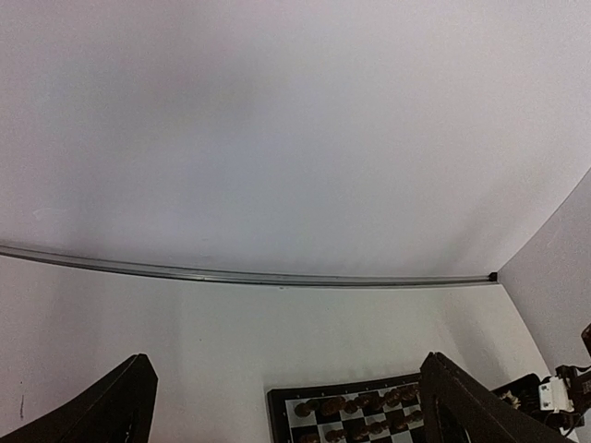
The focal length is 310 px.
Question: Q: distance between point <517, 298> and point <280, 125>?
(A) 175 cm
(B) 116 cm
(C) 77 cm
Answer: C

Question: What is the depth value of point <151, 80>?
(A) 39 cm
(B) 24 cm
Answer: B

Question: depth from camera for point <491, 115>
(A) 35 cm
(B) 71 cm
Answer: A

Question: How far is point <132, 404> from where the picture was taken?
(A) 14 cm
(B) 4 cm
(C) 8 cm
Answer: C

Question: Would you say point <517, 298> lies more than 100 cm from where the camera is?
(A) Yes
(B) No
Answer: B

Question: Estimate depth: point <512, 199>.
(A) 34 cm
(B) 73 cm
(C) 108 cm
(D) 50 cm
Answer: D

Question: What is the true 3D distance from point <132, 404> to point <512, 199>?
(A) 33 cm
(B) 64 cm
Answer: B

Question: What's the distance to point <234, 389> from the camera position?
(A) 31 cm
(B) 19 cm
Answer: A

